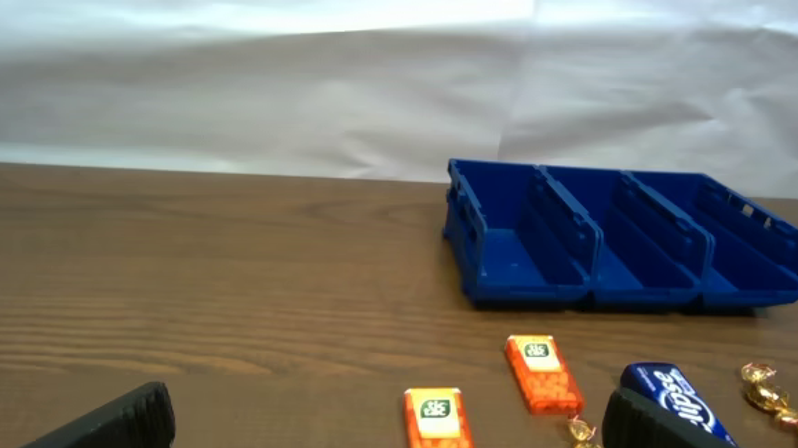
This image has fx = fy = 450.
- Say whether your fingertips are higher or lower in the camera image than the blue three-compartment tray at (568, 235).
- lower
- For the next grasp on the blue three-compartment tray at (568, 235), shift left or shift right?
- right
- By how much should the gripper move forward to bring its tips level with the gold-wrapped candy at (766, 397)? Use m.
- 0.185m
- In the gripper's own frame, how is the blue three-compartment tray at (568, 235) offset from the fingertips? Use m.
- right: 0.152m, then down: 0.094m, then forward: 0.306m
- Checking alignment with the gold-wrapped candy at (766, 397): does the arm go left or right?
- right
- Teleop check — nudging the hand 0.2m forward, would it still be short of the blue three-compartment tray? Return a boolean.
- true
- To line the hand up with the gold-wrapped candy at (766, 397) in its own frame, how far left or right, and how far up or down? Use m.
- right: 0.268m, then down: 0.164m
